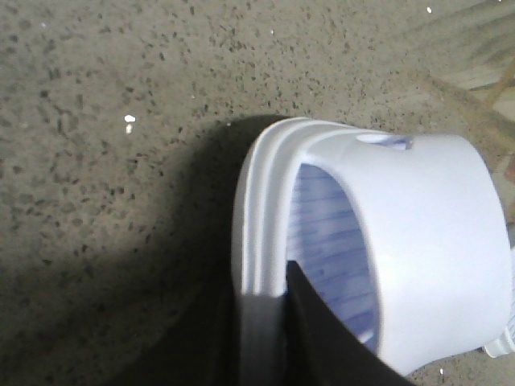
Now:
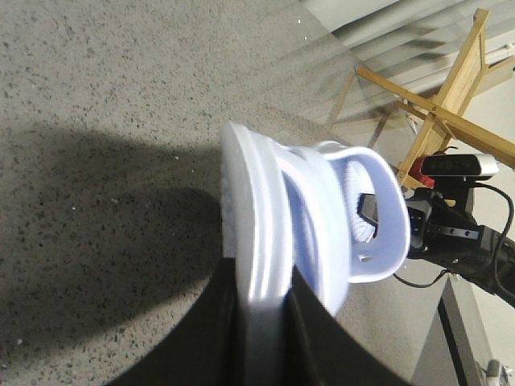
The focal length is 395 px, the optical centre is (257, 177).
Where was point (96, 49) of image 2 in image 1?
[350, 41]
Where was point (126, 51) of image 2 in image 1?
[371, 40]
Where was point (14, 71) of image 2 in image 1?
[298, 78]
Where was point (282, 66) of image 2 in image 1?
[482, 36]
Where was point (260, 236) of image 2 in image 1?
moved
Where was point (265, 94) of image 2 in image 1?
[470, 73]
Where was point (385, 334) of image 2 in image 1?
out of view
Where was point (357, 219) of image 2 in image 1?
out of view
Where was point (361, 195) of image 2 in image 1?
out of view
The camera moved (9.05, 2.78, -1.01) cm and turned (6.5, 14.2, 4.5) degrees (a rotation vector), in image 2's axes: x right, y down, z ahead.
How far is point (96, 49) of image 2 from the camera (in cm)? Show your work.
In image 1: (350, 41)
Lens distortion: small
Without the rotation = (350, 41) rotated by (-6.5, -14.2, -4.5) degrees = (241, 89)
Shift in x = 241 − 96 = 145 px
Pixels from centre = 241 − 257 = -16 px
Depth = (focal length × move right − pixels from centre × move ahead) / shift = (395 × 9.05 − (-16) × (-1.01)) / 145 = (3574.75 − 16.16) / 145 = 3558.59 / 145 = 24.5 cm
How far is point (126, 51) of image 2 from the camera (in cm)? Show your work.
In image 1: (371, 40)
Lens distortion: small
Without the rotation = (371, 40) rotated by (-6.5, -14.2, -4.5) degrees = (260, 88)
Shift in x = 260 − 126 = 134 px
Pixels from centre = 260 − 257 = 3 px
Depth = (focal length × move right − pixels from centre × move ahead) / shift = (395 × 9.05 − 3 × (-1.01)) / 134 = (3574.75 − (-3.03)) / 134 = 3577.78 / 134 = 26.7 cm
